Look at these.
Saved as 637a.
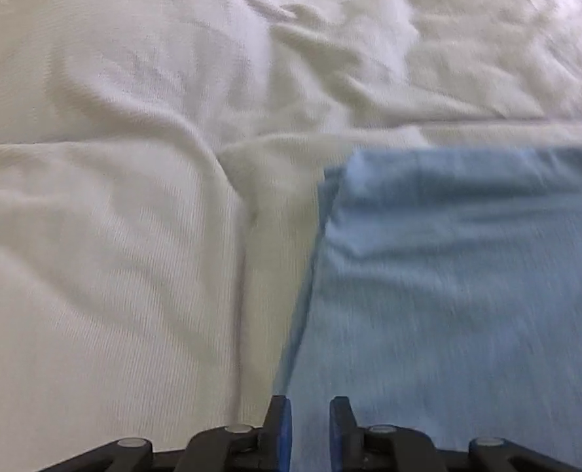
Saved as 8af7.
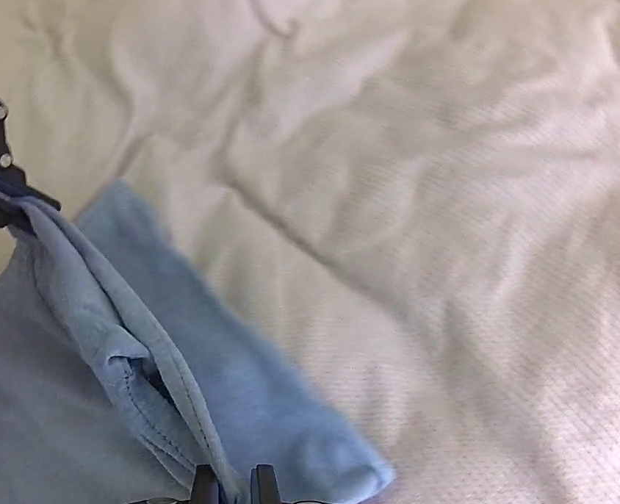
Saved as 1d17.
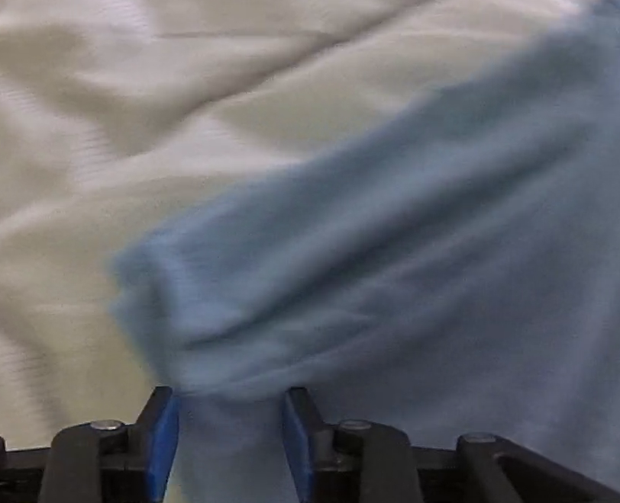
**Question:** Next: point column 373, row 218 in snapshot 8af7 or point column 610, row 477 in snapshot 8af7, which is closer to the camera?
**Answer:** I'd say point column 610, row 477 in snapshot 8af7.

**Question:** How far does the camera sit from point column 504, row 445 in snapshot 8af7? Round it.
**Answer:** Point column 504, row 445 in snapshot 8af7 sits about 19 cm away.

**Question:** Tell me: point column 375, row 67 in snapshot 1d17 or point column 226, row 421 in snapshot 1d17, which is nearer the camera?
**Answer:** Point column 226, row 421 in snapshot 1d17 is closer to the camera.

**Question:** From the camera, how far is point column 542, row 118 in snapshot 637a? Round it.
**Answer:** Roughly 25 cm from the viewpoint.

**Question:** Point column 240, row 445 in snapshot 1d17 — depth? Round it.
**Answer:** Depth: 15 cm.

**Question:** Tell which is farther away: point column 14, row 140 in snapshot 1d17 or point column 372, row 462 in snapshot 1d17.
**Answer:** I'd go with point column 14, row 140 in snapshot 1d17.

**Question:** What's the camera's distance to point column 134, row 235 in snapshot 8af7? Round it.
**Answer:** Roughly 31 cm.

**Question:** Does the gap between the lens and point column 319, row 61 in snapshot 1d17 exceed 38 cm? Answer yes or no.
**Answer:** no

